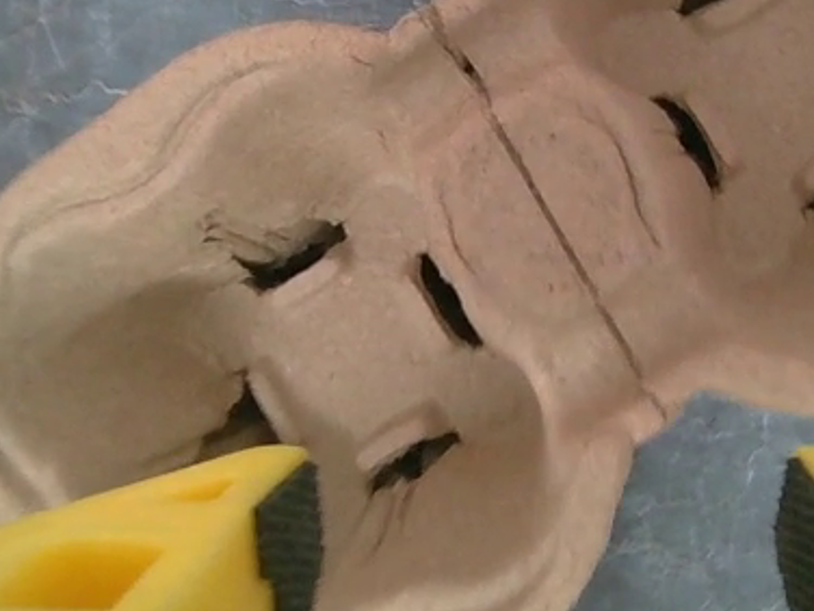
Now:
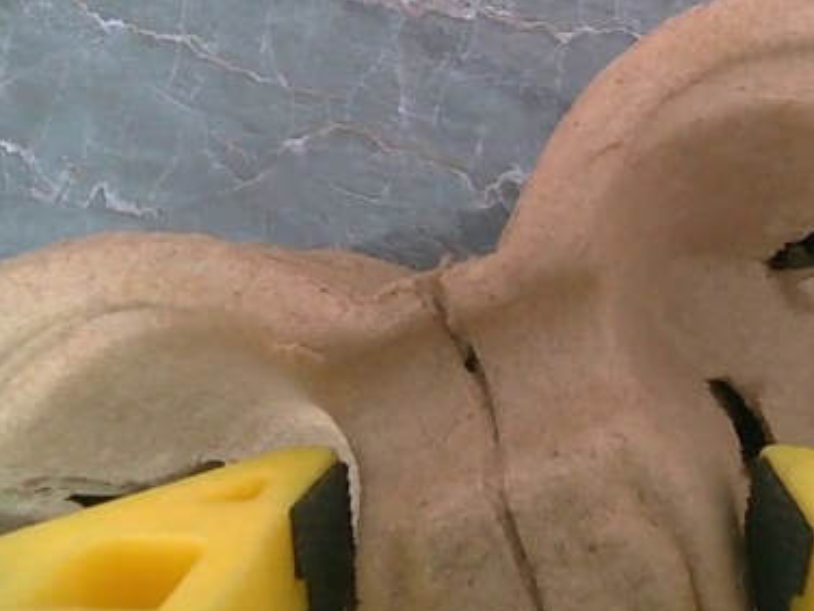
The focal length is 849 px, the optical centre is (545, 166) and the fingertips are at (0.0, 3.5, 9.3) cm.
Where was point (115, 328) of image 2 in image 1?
[244, 86]
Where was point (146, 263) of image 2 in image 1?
[253, 39]
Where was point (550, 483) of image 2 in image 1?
[519, 102]
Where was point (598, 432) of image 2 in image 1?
[547, 74]
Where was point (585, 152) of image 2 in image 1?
out of view
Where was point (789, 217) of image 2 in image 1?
out of view
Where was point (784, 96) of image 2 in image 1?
out of view
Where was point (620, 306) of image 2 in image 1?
[562, 25]
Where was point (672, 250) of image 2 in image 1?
[608, 10]
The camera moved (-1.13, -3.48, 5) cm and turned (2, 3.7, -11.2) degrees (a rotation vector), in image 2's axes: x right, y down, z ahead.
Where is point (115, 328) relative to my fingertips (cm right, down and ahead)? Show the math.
Same point in image 1: (244, 86)
Lens distortion: small
With the camera's turn undone = (244, 86) rotated by (-2, -3.7, 11.2) degrees = (201, 51)
Disparity in y = 51 - 328 = -277 px
Pixels from centre = 51 - 166 = -115 px
Depth = (focal length * move down - pixels from centre * move ahead) / disparity = (849 * (-3.48) - (-115) * 5) / (-277) = (-2954.52 - (-575)) / (-277) = -2379.52 / (-277) = 8.6 cm
Right of the camera = (x - centre x) * depth / focal length = (115 - 545) * 8.6 / 849 = -4.4 cm
Down from the camera = (y - centre y) * depth / focal length = (328 - 166) * 8.6 / 849 = 1.6 cm
From the fingertips = (right, down, depth) - fingertips = (-4.4, 1.6, 8.6) - (0.0, 3.5, 9.3) = (-4.4, -1.9, -0.7) cm
Would closing now pinch that exact spot? no
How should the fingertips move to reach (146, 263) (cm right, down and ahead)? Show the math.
Same point in image 1: (253, 39)
Lens distortion: small
With the camera's turn undone = (253, 39) rotated by (-2, -3.7, 11.2) degrees = (221, 6)
Disparity in y = 6 - 263 = -257 px
Pixels from centre = 6 - 166 = -160 px
Depth = (focal length * move down - pixels from centre * move ahead) / disparity = (849 * (-3.48) - (-160) * 5) / (-257) = (-2954.52 - (-800)) / (-257) = -2154.52 / (-257) = 8.4 cm
Right of the camera = (x - centre x) * depth / focal length = (146 - 545) * 8.4 / 849 = -3.9 cm
Down from the camera = (y - centre y) * depth / focal length = (263 - 166) * 8.4 / 849 = 1.0 cm
From the fingertips = (right, down, depth) - fingertips = (-3.9, 1.0, 8.4) - (0.0, 3.5, 9.3) = (-3.9, -2.5, -0.9) cm
Would closing now pinch that exact spot? no
